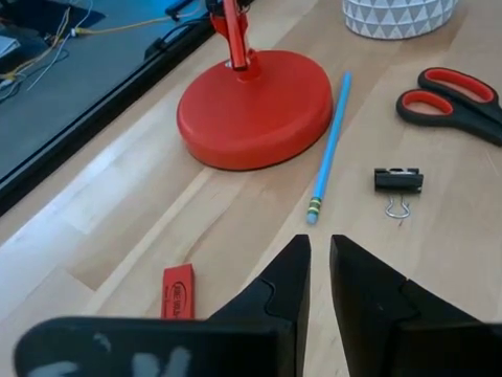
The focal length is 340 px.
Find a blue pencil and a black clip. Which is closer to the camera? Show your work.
Blue pencil: pixel (327, 148), depth: about 27.9 cm
Black clip: pixel (398, 181), depth: about 24.1 cm
Comparison: 24.1 < 27.9
Closer to the camera: black clip
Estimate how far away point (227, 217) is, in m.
0.256
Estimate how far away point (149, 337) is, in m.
0.035
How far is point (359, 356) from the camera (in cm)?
7.6
